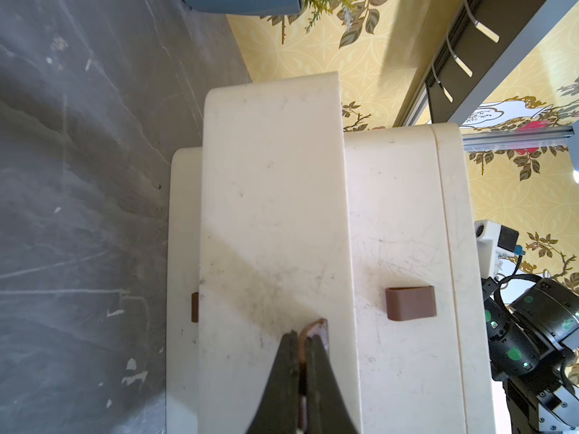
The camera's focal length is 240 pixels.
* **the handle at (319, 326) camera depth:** 94 millimetres.
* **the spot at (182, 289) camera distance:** 216 millimetres.
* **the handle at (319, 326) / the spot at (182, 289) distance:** 162 millimetres.
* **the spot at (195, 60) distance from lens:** 277 millimetres.
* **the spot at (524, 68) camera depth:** 529 millimetres.
